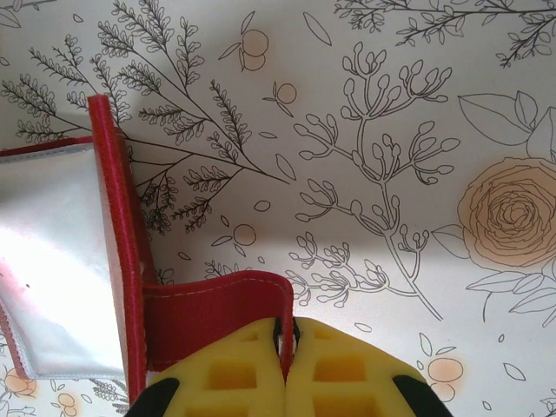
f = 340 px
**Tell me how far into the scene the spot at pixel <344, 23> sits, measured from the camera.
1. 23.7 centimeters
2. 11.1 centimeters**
2. 11.1 centimeters

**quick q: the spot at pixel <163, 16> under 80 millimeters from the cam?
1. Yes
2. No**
2. No

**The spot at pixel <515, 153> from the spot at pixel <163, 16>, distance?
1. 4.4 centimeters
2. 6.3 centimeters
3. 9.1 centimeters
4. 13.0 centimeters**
4. 13.0 centimeters

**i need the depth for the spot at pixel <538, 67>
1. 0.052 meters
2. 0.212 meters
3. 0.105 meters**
3. 0.105 meters

